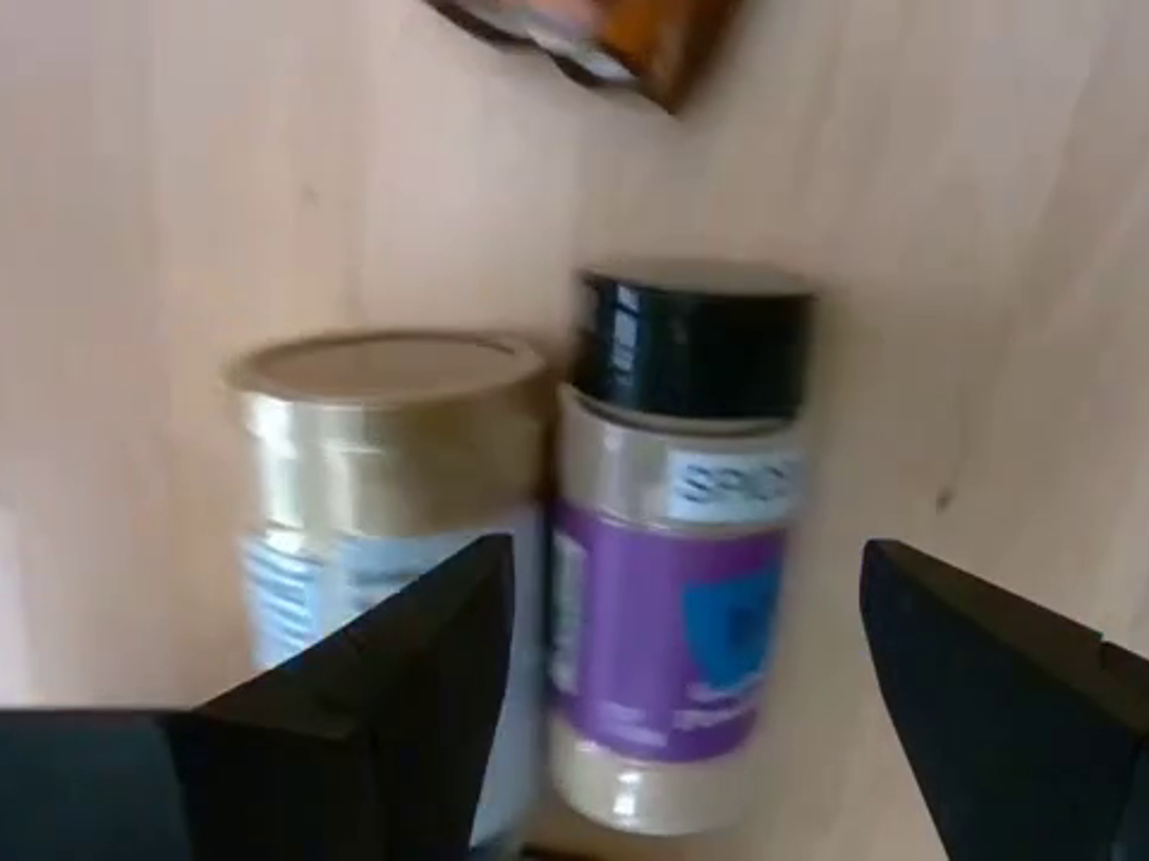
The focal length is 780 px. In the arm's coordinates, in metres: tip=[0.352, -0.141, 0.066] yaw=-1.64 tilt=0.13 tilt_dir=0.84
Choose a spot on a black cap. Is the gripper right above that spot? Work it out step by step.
Black cap: pixel (692, 350)
Spot straight below the gripper: (673, 508)
Error right in the image ≈ 0.003 m
Error up in the image ≈ 0.027 m
Image right, in the arm's axes = (cos(yaw), sin(yaw)) = (cos(-1.64), sin(-1.64)) = (-0.069, -0.998)
Image up, in the arm's axes = (-sin(yaw), cos(yaw)) = (0.998, -0.069)
Move = error right × image right + error up × image up = 0.003 × (-0.069, -0.998) + 0.027 × (0.998, -0.069) = (0.027, -0.005) m
Goal = tip + move = (0.352, -0.141) + (0.027, -0.005) = (0.379, -0.146) m
Length of the move = √(0.027² + (-0.005)²) = 0.027 m
Lined up (within 0.02 m)? 0.027 ≥ 0.02, so no
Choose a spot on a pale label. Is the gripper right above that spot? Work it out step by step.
Pale label: pixel (388, 539)
Spot straight below the gripper: (673, 508)
Error right in the image ≈ -0.048 m
Error up in the image ≈ -0.003 m
Image right, in the arm's axes = (cos(yaw), sin(yaw)) = (cos(-1.64), sin(-1.64)) = (-0.069, -0.998)
Image up, in the arm's axes = (-sin(yaw), cos(yaw)) = (0.998, -0.069)
Move = error right × image right + error up × image up = -0.048 × (-0.069, -0.998) + (-0.003) × (0.998, -0.069) = (0.000, 0.048) m
Goal = tip + move = (0.352, -0.141) + (0.000, 0.048) = (0.352, -0.093) m
Length of the move = √(0.000² + 0.048²) = 0.048 m
Lined up (within 0.02 m)? 0.048 ≥ 0.02, so no
